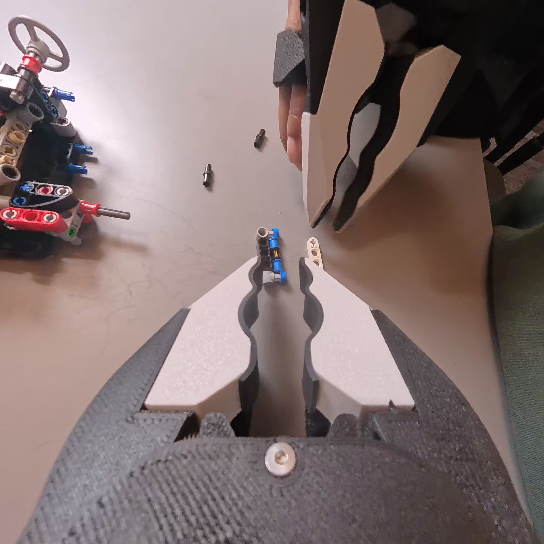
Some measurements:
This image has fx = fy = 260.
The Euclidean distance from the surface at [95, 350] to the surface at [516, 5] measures 36.9 cm.
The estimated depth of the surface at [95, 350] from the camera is 13.6 cm.
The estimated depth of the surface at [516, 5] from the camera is 19.3 cm.
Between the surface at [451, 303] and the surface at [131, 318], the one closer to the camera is the surface at [131, 318].
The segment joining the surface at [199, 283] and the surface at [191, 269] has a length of 1.1 cm.
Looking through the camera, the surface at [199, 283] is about 16.0 cm away.
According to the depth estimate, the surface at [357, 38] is 11.3 cm from the camera.
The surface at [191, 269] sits 16.2 cm from the camera.
